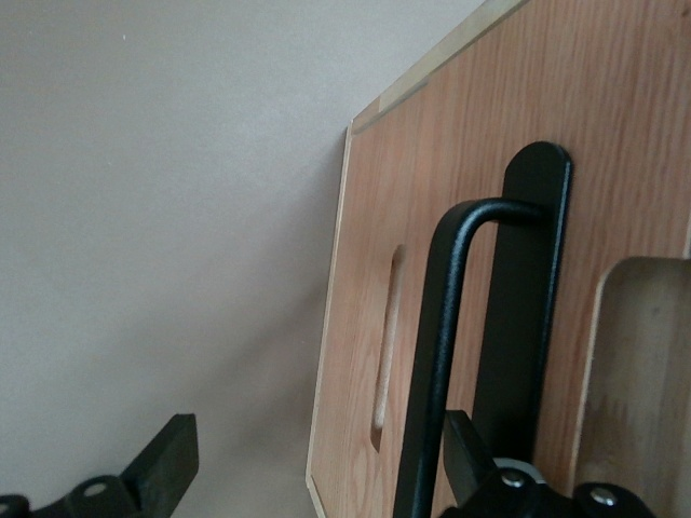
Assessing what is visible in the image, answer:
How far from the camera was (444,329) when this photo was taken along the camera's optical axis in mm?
128

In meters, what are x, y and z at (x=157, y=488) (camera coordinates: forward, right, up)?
(0.116, -0.053, -0.062)

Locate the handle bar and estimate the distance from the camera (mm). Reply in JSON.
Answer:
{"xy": [432, 368], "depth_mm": 130}

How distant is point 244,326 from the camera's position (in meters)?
0.361

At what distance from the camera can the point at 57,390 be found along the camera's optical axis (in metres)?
0.327

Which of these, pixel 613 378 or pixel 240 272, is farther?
pixel 240 272

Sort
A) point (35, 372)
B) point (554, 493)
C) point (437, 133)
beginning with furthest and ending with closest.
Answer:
point (35, 372) → point (437, 133) → point (554, 493)

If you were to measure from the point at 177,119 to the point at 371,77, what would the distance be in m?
0.171

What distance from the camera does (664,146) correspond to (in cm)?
9.9

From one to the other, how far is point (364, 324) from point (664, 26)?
21.4 centimetres

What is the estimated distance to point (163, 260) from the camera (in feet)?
1.116

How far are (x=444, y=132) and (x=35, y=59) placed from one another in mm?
307

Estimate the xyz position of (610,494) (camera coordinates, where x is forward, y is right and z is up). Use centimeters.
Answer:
(9.3, 5.9, -5.1)

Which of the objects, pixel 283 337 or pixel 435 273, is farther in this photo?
pixel 283 337

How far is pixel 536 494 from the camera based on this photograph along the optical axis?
0.097 metres

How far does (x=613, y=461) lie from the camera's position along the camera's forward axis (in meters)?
0.110

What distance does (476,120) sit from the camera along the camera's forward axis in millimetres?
177

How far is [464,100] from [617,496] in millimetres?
158
